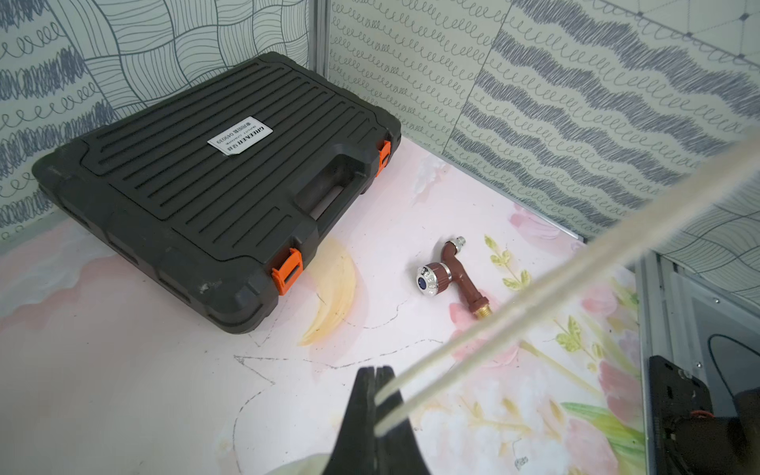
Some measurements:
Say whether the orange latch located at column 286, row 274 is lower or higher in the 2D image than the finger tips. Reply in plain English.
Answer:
In the 2D image, the orange latch located at column 286, row 274 appears higher than the finger tips.
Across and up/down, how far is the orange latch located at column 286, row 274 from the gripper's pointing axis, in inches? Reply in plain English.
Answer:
The in-plane displacement from the gripper axis to the orange latch located at column 286, row 274 amounts to 4 inches left and 3 inches down.
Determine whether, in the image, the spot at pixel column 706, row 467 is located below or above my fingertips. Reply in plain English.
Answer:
In the image, the spot at pixel column 706, row 467 is below the fingertips.
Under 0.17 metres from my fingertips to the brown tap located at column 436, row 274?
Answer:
No
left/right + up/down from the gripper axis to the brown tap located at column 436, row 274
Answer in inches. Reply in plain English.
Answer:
The in-plane displacement from the gripper axis to the brown tap located at column 436, row 274 amounts to 3 inches right and 4 inches down.
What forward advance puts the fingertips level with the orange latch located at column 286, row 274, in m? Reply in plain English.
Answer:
The remaining forward travel before the fingers are even with the orange latch located at column 286, row 274 is 0.17 metres.
